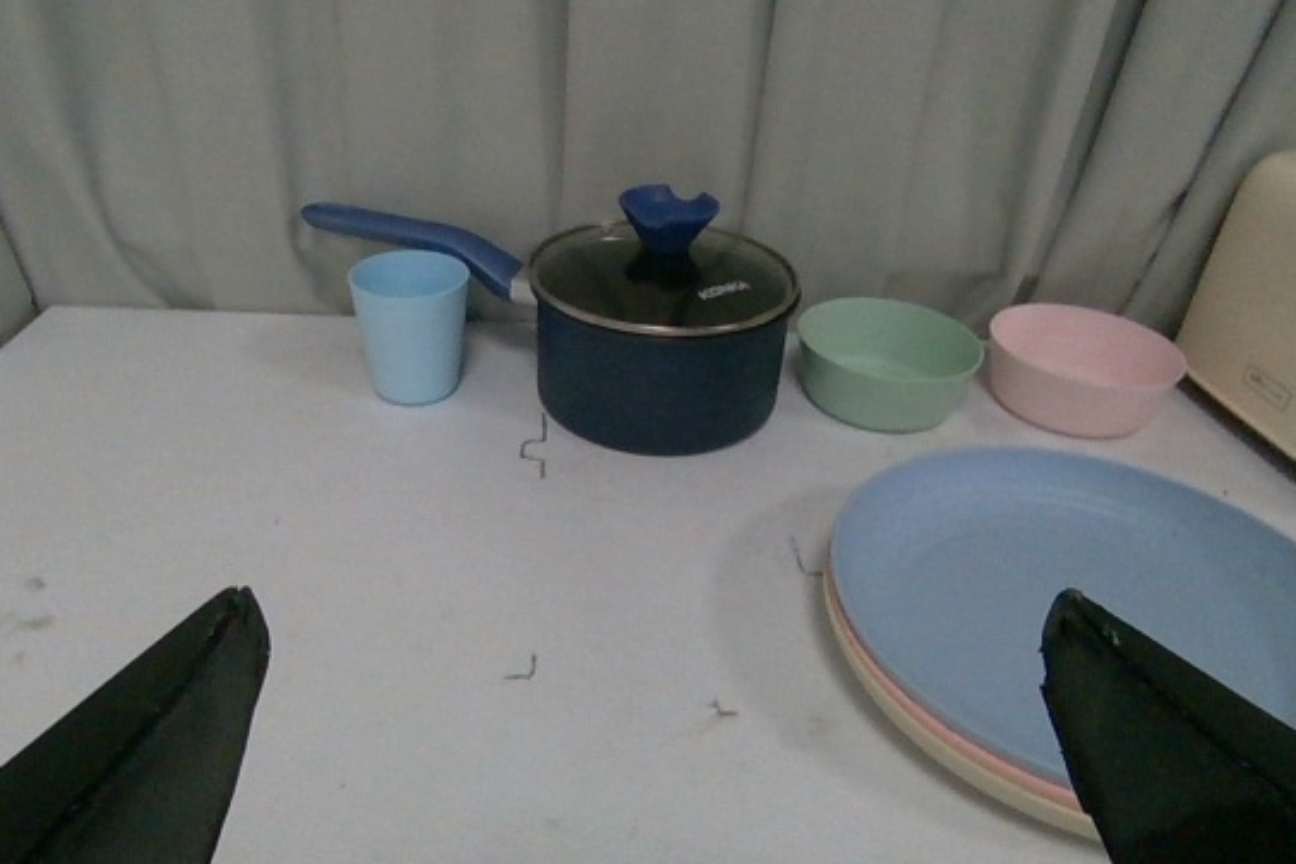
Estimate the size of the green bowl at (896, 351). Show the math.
True span ≈ 11.4 cm
Edges: (798, 364), (980, 364)
Apparent span = 980 − 798 = 182 px
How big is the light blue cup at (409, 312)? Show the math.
True span ≈ 10.3 cm
Edges: (409, 250), (409, 404)
Apparent span = 404 − 250 = 154 px
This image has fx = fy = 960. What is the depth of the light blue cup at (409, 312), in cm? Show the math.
Depth = focal length × true span ÷ apparent span = 960 × 10.3 ÷ 154 = 64.2 cm
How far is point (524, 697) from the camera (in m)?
0.419
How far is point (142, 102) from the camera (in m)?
0.634
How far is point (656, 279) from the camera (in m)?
0.580
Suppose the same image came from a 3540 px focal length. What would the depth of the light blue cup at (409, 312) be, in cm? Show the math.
Depth = focal length × true span ÷ apparent span = 3540 × 10.3 ÷ 154 = 236.8 cm
